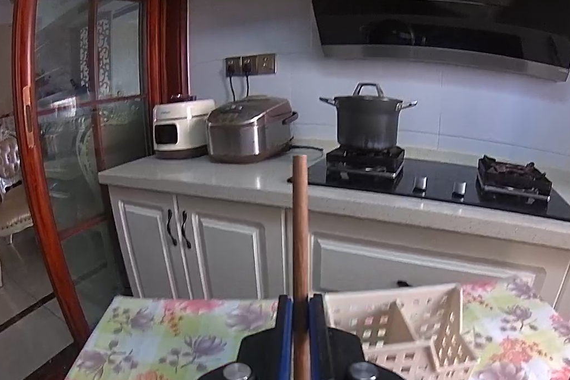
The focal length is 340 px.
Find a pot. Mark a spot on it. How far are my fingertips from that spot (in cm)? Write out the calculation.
Where the fingertips would meet: at (300, 311), depth ~ 13.1 cm
Pot: at (365, 119), depth ~ 92.7 cm
Ahead = object depth - fingertip depth = 92.7 - 13.1 = 79.6 cm
Right of the fingertips ~ 18.3 cm
Down from the fingertips ~ -32.8 cm
Straight-line distance = sqrt(ahead**2 + right**2 + down**2) = sqrt(79.6**2 + 18.3**2 + (-32.8)**2) = 88.0 cm
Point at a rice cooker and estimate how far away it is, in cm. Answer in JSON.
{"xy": [181, 121], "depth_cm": 118.9}
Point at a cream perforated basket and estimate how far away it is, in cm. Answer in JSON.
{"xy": [408, 331], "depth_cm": 29.9}
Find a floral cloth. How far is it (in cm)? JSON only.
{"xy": [150, 346], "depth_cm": 45.2}
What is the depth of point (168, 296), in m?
1.243
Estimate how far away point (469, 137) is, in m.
1.143
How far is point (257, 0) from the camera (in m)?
1.252
